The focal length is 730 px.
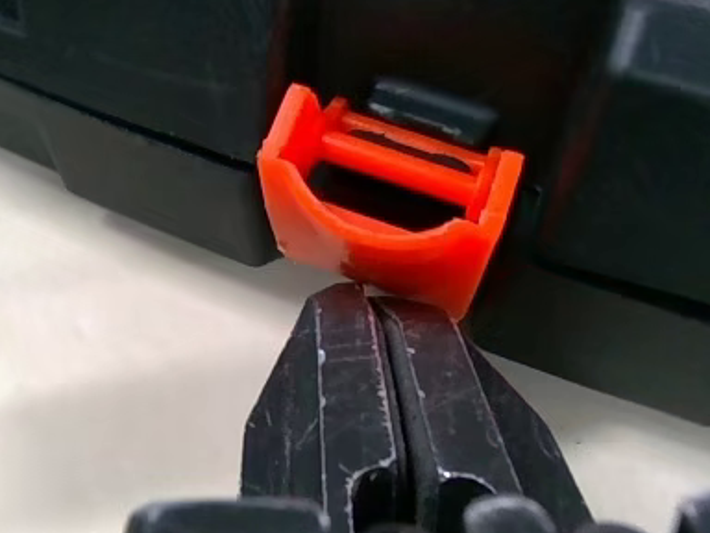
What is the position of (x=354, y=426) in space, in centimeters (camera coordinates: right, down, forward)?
(0.0, 1.4, 6.4)

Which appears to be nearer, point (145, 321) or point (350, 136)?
point (350, 136)

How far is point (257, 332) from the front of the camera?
116mm

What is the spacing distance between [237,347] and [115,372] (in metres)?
0.019

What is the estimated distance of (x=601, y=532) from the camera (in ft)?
0.179

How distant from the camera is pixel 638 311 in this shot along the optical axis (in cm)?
9.3

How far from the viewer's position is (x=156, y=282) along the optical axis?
121mm

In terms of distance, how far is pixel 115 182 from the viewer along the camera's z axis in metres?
0.119

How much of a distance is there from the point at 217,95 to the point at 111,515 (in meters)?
0.059

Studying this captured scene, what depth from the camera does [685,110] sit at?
0.073 metres

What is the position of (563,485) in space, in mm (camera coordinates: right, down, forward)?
(18, 19, 62)

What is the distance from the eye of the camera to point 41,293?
0.390 feet

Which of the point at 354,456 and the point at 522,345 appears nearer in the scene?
the point at 354,456

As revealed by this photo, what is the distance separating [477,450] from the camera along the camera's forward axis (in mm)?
62

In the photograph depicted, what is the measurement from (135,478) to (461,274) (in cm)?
5.5

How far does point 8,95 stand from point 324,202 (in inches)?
2.36

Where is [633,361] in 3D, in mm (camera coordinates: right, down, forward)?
(39, 13, 103)

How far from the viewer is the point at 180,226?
122mm

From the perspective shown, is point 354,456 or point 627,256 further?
point 627,256

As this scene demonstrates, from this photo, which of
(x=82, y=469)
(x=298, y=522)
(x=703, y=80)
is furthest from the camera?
(x=82, y=469)

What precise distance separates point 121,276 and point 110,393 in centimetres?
2.2

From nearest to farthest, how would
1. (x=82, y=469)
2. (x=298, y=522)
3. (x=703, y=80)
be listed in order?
(x=298, y=522), (x=703, y=80), (x=82, y=469)

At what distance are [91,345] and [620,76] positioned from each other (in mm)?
85
